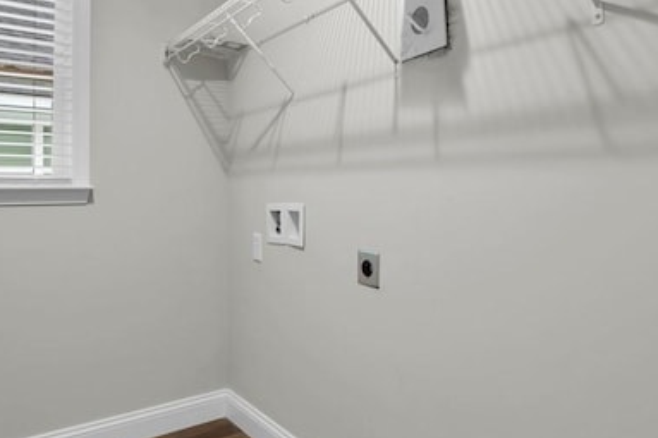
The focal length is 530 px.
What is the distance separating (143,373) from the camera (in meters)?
2.45

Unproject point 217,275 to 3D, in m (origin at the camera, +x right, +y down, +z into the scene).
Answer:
(-0.52, 0.27, 2.60)

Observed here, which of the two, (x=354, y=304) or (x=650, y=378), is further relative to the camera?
(x=354, y=304)

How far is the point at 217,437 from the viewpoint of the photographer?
244 centimetres

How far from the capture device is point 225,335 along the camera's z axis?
2.65 metres

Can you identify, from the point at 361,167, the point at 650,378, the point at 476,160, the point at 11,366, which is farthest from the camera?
the point at 11,366

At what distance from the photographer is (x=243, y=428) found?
2.51 meters

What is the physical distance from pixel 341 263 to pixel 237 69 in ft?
3.83

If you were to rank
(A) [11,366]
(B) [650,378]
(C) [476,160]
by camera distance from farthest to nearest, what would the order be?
1. (A) [11,366]
2. (C) [476,160]
3. (B) [650,378]

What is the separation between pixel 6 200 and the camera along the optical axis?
7.01 ft

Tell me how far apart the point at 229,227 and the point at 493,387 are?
5.30ft

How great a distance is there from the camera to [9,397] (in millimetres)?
2198

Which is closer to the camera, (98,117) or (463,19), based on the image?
(463,19)

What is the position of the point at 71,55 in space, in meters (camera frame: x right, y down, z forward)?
(-1.05, -0.67, 2.24)

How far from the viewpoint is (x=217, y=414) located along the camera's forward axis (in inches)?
103

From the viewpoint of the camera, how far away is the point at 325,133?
1.88 metres

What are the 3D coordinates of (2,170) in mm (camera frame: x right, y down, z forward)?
(-1250, -190, 2153)

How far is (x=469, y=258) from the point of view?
1344 millimetres

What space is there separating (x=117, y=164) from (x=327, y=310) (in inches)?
44.8

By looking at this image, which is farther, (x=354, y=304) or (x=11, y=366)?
(x=11, y=366)

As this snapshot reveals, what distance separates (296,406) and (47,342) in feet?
3.41

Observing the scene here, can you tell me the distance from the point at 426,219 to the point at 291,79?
915 mm

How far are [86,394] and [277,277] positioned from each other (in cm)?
94
